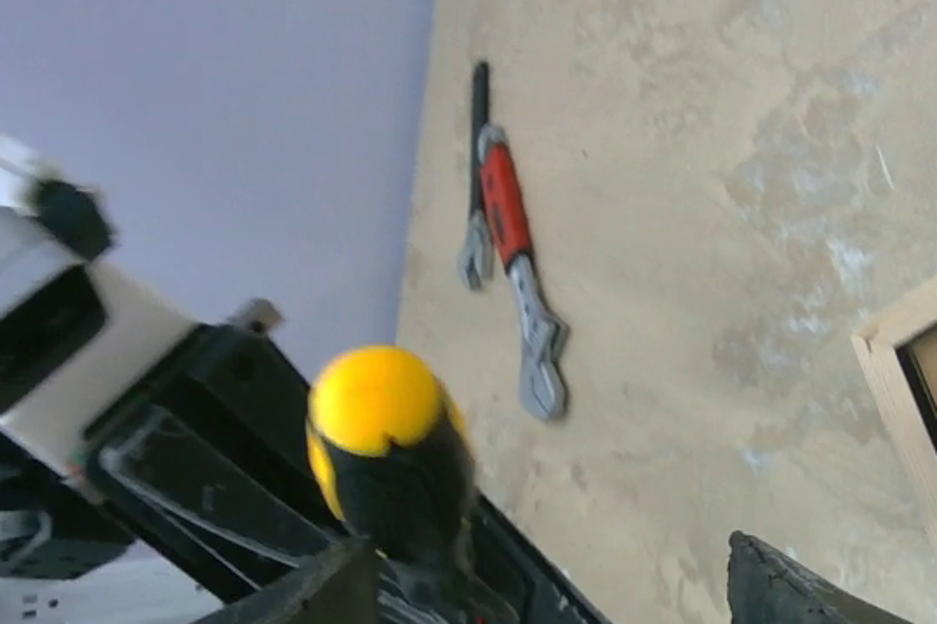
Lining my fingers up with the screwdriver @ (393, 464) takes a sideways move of 25 millimetres left.
